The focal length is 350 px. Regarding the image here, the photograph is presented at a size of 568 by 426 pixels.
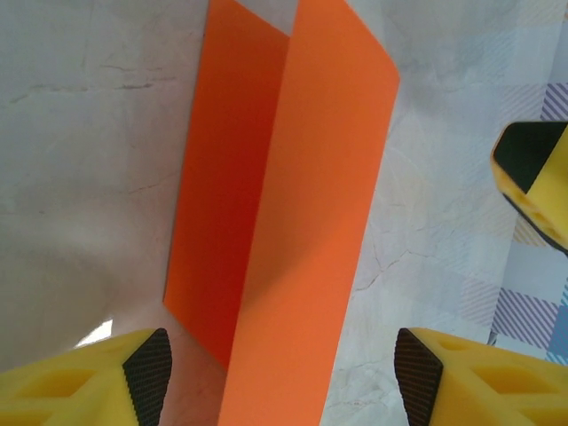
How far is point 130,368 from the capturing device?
0.071 metres

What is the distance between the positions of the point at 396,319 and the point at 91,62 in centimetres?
25.0

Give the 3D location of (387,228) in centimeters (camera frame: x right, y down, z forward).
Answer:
(6.7, 0.9, 21.6)

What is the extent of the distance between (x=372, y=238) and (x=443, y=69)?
0.123 meters

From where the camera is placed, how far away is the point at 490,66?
29.4 centimetres

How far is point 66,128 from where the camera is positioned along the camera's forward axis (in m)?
0.081

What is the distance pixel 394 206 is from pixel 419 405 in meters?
0.151

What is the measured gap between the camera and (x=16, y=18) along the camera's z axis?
0.071 metres

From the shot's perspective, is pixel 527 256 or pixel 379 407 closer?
pixel 379 407

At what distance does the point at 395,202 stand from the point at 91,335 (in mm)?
177

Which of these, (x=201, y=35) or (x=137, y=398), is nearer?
(x=137, y=398)

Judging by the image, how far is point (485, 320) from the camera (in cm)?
52.9

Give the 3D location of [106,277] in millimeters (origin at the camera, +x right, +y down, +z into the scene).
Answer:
(-48, 17, 96)

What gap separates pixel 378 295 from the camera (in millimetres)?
227

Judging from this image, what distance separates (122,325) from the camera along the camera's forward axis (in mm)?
102

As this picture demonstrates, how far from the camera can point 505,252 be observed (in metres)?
0.527

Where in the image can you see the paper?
(311, 222)

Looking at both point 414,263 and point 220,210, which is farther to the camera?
point 414,263
